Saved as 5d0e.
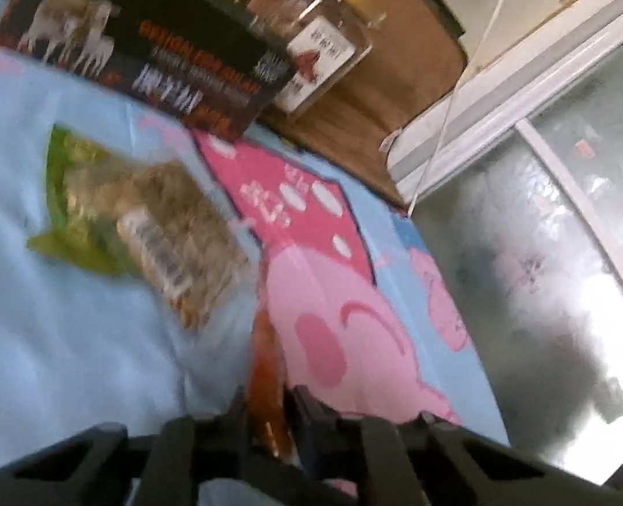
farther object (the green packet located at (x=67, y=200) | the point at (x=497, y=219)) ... The point at (x=497, y=219).
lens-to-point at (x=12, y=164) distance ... 0.15 m.
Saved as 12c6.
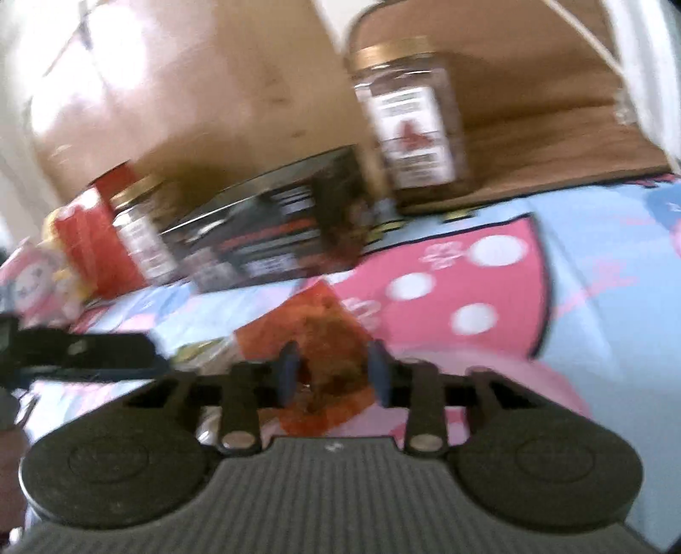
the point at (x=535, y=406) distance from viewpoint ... 0.06 m.
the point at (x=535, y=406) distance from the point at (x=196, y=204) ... 0.55 m.
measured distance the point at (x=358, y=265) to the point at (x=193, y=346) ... 0.16 m.
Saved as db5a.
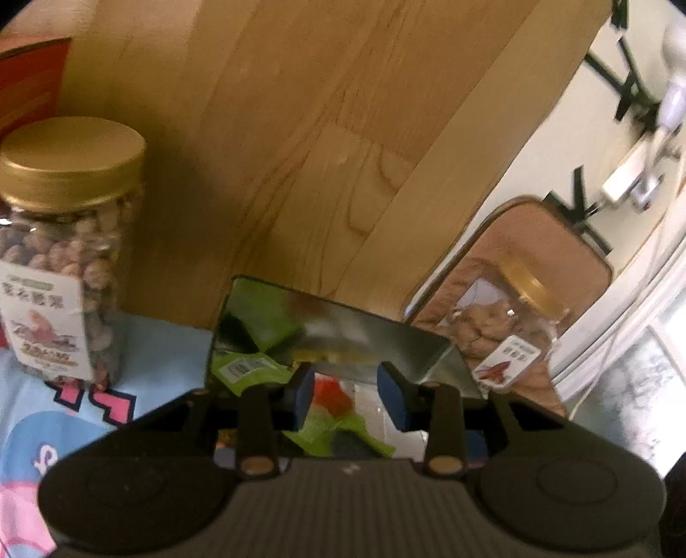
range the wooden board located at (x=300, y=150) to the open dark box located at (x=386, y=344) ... 0.17 m.
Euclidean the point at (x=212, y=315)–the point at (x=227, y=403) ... 0.20 m.
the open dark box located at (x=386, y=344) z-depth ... 0.26 m.
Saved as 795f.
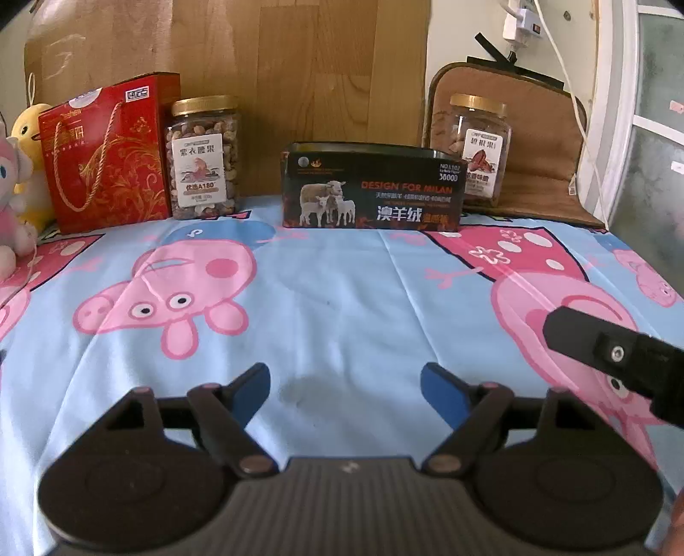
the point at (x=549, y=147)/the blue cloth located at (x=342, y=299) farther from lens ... The point at (x=549, y=147).
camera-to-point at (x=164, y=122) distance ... 0.30 m.
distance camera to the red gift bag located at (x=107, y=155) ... 0.29 m.
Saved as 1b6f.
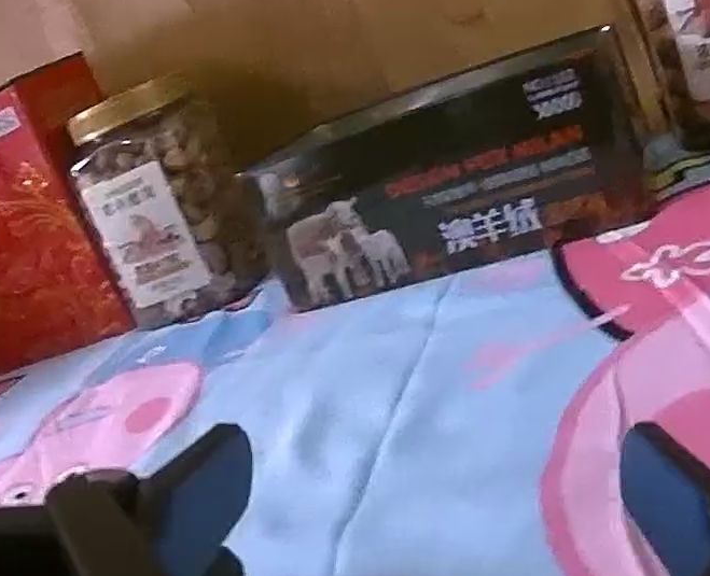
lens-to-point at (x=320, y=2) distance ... 0.56 m.
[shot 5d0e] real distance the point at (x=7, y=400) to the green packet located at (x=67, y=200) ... 0.08 m.
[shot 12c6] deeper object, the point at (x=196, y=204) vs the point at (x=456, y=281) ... The point at (x=196, y=204).
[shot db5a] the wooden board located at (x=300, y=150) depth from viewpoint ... 0.23 m.
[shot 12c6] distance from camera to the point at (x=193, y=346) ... 0.25 m.
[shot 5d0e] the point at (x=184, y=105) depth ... 0.28 m.
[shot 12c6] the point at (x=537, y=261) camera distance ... 0.17 m.
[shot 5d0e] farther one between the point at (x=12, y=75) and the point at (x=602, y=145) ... The point at (x=602, y=145).
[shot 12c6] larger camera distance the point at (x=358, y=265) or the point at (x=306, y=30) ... The point at (x=306, y=30).
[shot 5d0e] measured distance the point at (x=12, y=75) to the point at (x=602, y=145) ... 0.70 m.
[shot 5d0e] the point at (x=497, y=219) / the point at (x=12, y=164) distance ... 0.63 m.
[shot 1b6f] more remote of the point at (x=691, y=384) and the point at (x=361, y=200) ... The point at (x=361, y=200).
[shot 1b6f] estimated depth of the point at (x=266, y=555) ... 0.24 m.
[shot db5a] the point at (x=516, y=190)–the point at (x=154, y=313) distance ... 0.37 m.
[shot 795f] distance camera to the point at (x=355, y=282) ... 0.25 m.
